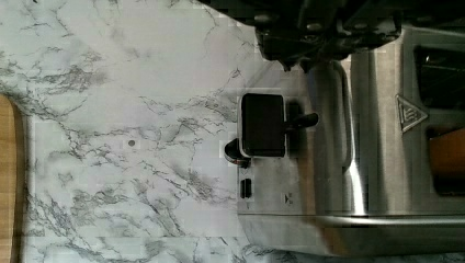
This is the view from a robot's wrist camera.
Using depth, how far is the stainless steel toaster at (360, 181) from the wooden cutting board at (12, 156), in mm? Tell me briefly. I get 275 millimetres.
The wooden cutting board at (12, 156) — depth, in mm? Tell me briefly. 285 millimetres or so.
